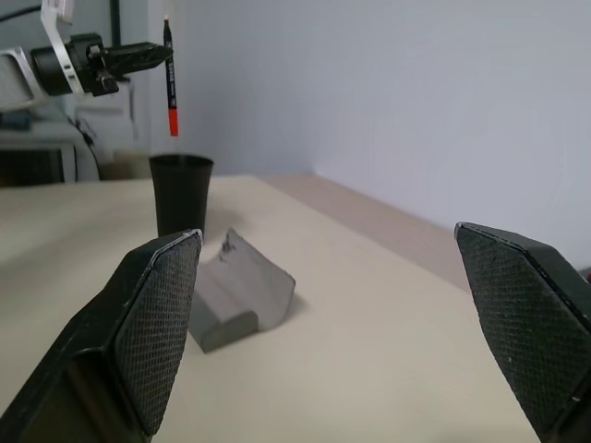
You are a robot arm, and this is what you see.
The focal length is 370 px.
The point at (509, 243) lies at roughly 8 cm from the camera.
From where the picture was taken, the point at (159, 325) is about 7 cm away.
From the lens, the point at (536, 279) is about 7 cm away.
The depth of the point at (149, 296) is 7 cm.
